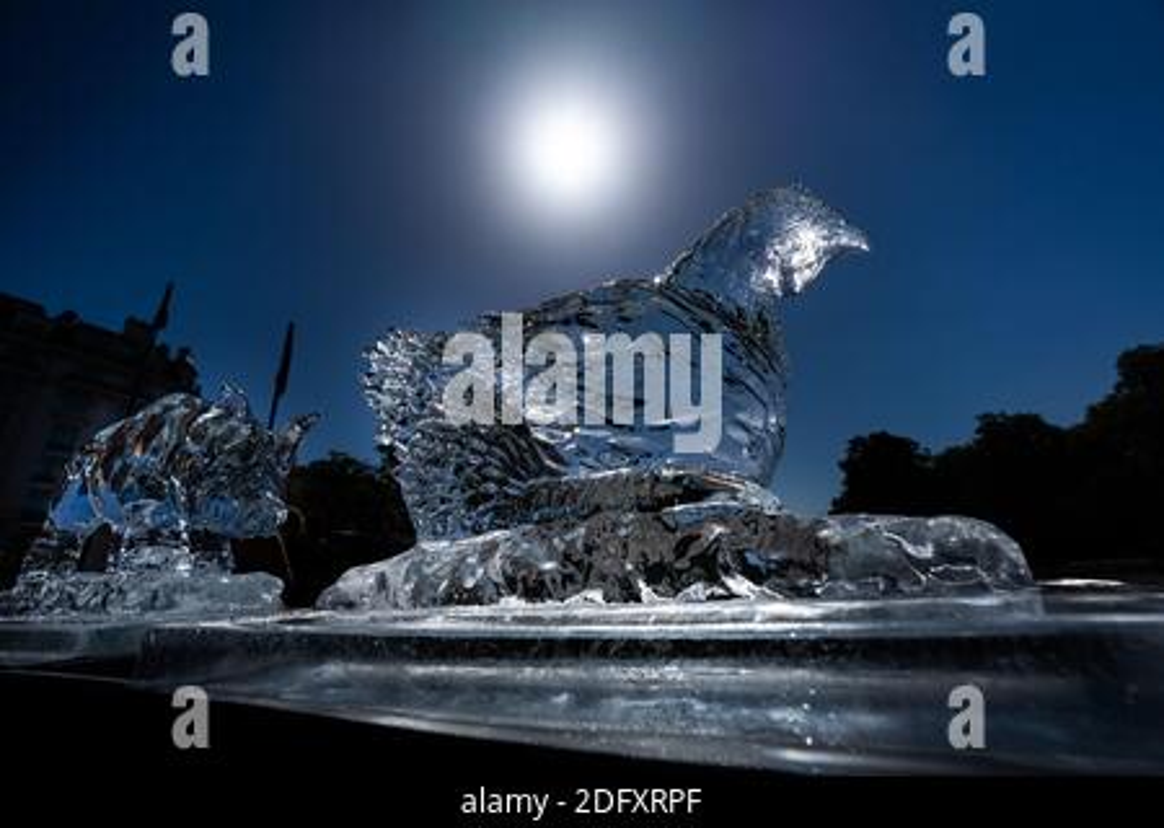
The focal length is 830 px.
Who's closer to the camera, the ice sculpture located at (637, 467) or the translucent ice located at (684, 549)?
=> translucent ice
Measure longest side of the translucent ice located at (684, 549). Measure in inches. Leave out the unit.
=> 19.0
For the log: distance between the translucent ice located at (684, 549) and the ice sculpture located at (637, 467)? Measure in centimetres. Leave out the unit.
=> 16.0
